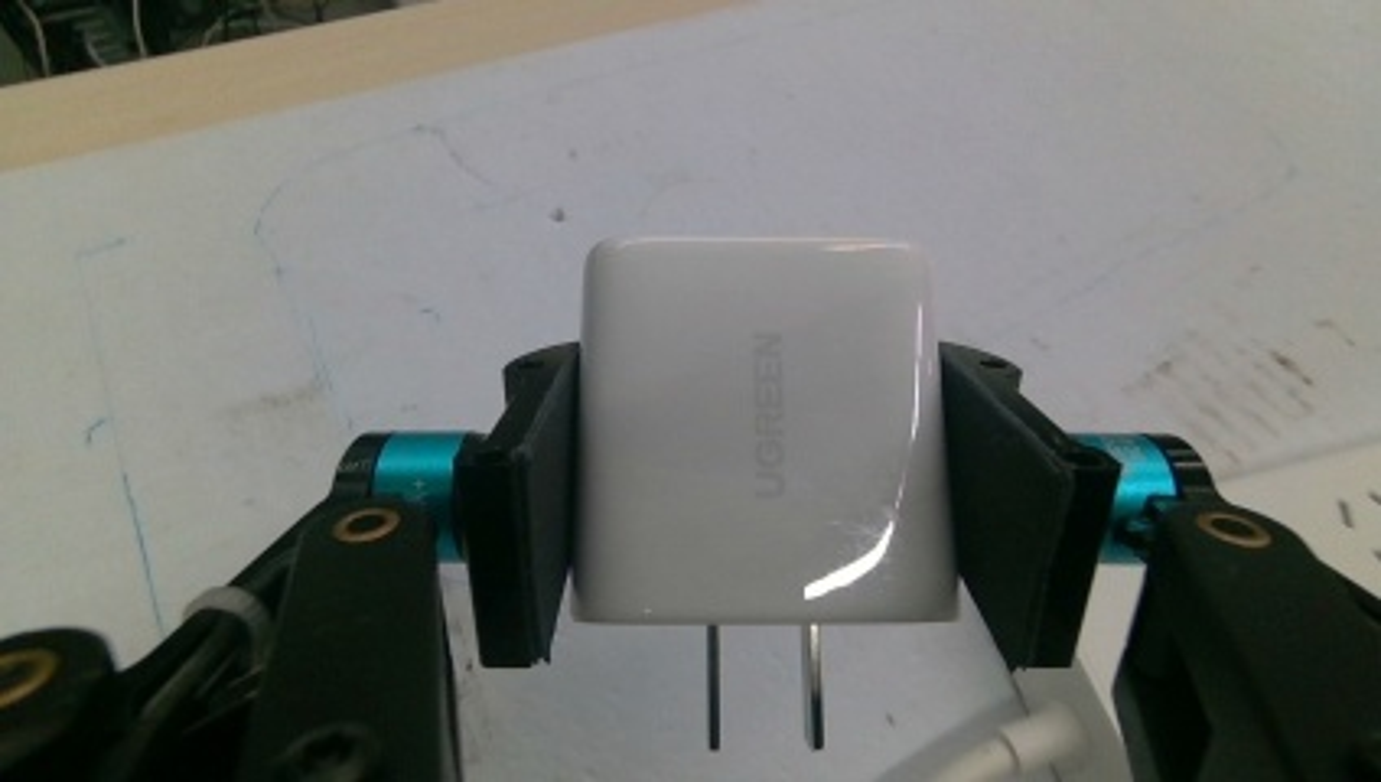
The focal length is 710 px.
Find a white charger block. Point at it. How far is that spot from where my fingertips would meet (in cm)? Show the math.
Where the fingertips would meet: pixel (751, 438), depth: about 11.4 cm
White charger block: pixel (763, 493), depth: about 9.0 cm
Ahead = object depth - fingertip depth = 9.0 - 11.4 = -2.4 cm
Right of the fingertips: about 0.0 cm
Down from the fingertips: about 0.6 cm
Distance = sqrt(ahead^2 + right^2 + down^2) = sqrt((-2.4)^2 + 0.0^2 + 0.6^2) = 2.5 cm
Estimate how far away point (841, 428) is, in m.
0.09
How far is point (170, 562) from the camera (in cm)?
17.8
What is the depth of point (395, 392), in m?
0.21
